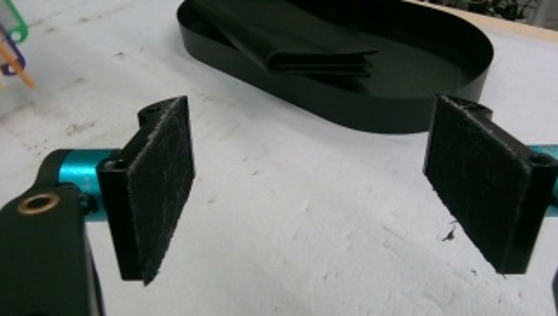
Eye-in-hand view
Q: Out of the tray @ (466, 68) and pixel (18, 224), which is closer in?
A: pixel (18, 224)
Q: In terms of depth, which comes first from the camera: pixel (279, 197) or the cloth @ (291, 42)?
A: pixel (279, 197)
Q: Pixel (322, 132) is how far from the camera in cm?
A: 26.2
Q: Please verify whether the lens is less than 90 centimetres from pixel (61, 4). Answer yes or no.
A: Yes
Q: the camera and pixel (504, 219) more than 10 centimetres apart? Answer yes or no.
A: No
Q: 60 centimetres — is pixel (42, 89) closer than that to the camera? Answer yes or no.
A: Yes
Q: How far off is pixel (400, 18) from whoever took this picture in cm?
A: 35.0
